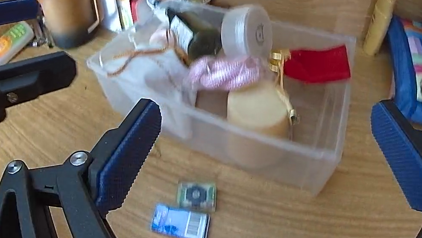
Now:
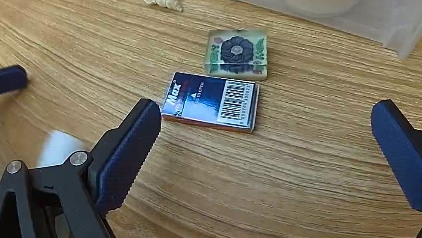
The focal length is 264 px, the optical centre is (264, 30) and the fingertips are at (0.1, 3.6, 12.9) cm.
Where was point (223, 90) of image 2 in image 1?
[187, 219]
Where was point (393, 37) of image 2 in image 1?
[305, 184]
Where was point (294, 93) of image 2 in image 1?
[233, 220]
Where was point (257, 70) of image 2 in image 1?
[209, 207]
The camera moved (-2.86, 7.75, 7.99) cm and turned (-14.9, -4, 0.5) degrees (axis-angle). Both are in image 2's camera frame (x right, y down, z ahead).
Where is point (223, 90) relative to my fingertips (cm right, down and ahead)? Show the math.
Match in image 1: (187, 219)
Lens distortion: too large to triangulate
Depth ≈ 13.5 cm
Right of the camera = (x - centre x) * depth / focal length = (223 - 264) * 13.5 / 264 = -2.1 cm
Down from the camera = (y - centre y) * depth / focal length = (90 - 30) * 13.5 / 264 = 3.1 cm
From the fingertips = (right, down, depth) - fingertips = (-2.1, 3.1, 13.5) - (0.1, 3.6, 12.9) = (-2.2, -0.5, 0.6) cm
Between the fingers? maybe
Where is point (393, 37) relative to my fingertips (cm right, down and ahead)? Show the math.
Match in image 1: (305, 184)
Lens distortion: significant, but it mostly cancels in the depth
Corrected for the turn = (305, 184) rotated by (14.9, 4, -0.5) degrees = (320, 103)
Disparity in x = 320 - 393 = -73 px
Pixels from centre = 320 - 264 = 56 px
Depth = (focal length * move right - pixels from centre * move ahead) / disparity = (264 * (-2.86) - 56 * 7.99) / (-73) = (-755.04 - 447.44) / (-73) = -1202.48 / (-73) = 16.5 cm
Right of the camera ≈ 8.8 cm
Down from the camera ≈ 0.5 cm
From the fingertips = (right, down, depth) - fingertips = (8.8, 0.5, 16.5) - (0.1, 3.6, 12.9) = (8.7, -3.1, 3.6) cm
Between the fingers? no
